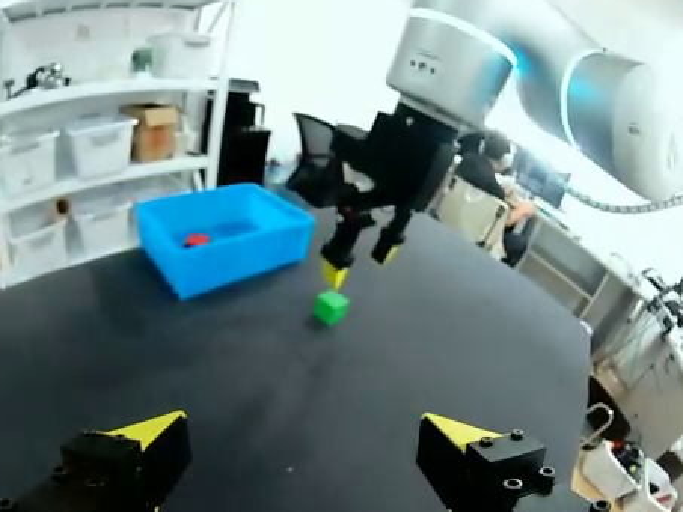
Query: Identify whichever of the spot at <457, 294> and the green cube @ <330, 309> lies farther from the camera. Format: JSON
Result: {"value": "spot at <457, 294>"}
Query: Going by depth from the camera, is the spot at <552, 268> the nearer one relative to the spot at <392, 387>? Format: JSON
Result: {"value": false}
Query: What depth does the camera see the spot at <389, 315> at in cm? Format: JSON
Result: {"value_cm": 45.1}
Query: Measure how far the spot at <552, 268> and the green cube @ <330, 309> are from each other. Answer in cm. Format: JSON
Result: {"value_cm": 262.6}
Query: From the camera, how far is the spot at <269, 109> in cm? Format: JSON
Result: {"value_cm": 207.4}
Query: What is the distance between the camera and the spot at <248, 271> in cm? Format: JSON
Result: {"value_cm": 42.9}
